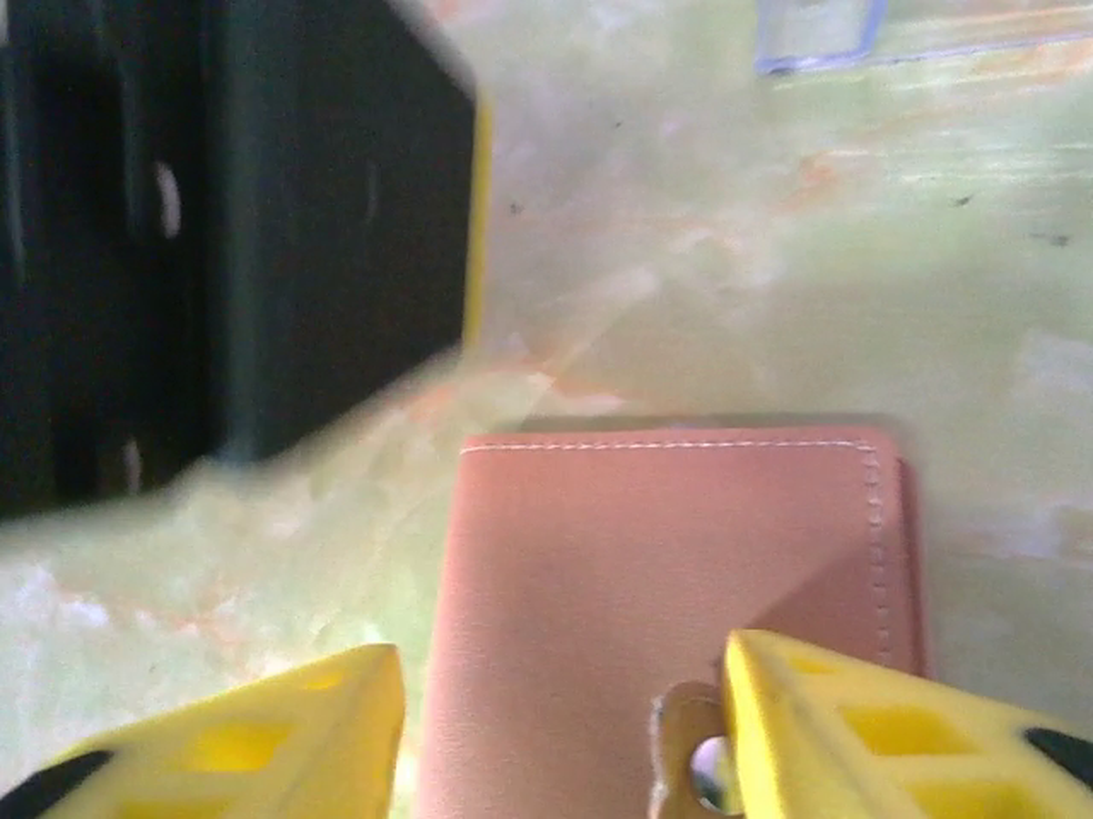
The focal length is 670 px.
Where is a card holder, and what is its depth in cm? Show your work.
Position in the image: (666, 563)
Opposite edges: (435, 624), (922, 618)
Apparent size = sqrt((922 - 435)^2 + (624 - 618)^2) = 487 px
Real size: about 8.0 cm
Distance = focal length * real size / apparent size = 670 * 8.0 / 487 = 11.0 cm
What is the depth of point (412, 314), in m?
0.083
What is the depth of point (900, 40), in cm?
13.5
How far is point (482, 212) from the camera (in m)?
0.159
